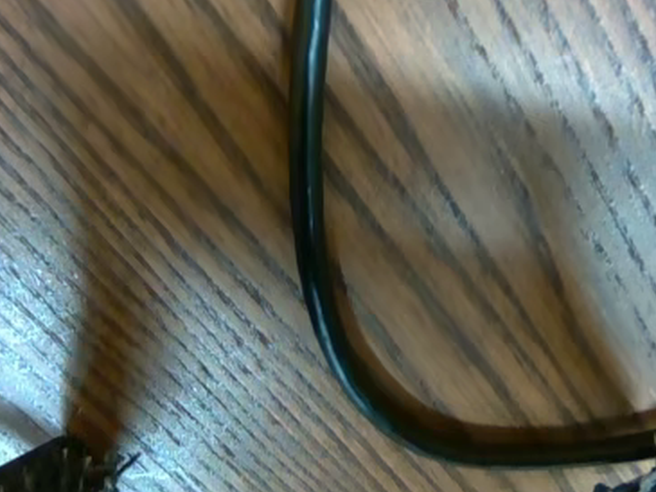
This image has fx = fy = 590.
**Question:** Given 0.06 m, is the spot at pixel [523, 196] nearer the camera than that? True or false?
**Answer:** False

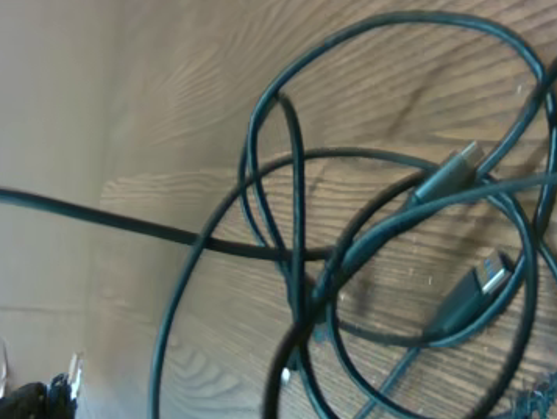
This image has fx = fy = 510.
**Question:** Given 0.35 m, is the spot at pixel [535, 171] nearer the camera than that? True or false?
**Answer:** True

